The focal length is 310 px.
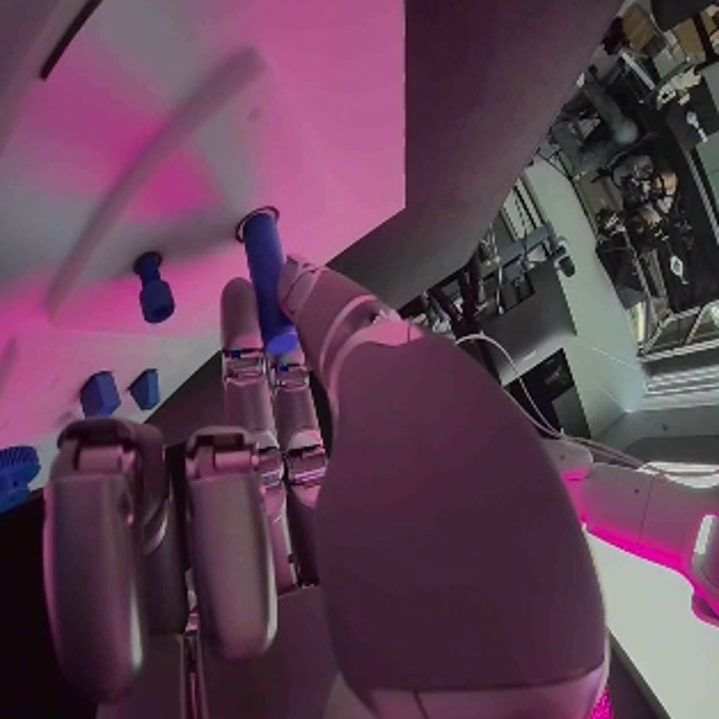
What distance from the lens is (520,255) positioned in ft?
4.367

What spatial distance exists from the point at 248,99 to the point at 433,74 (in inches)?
3.55

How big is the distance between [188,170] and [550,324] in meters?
1.577

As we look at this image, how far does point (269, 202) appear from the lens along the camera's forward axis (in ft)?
0.430

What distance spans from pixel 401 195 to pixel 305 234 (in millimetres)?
81

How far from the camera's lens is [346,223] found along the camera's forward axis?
0.661ft

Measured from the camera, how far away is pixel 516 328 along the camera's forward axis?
1373 mm

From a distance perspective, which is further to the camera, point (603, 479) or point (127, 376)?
point (603, 479)

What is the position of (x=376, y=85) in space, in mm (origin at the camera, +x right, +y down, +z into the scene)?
(7, -92, 112)

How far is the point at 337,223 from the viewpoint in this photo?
0.194 m

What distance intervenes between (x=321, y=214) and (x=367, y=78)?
74 mm

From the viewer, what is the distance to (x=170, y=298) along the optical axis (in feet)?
0.341

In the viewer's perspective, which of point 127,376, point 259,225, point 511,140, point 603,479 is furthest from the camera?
point 603,479

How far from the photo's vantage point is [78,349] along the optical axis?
113 mm

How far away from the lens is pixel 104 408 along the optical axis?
13.5 centimetres

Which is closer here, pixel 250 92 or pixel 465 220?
pixel 250 92

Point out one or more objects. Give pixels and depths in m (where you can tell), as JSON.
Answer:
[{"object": "blue cylindrical pin", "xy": [264, 280], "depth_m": 0.132}, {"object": "toothed gear", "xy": [1, 479]}]

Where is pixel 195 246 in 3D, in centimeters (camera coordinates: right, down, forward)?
(-7.0, -4.1, 12.0)
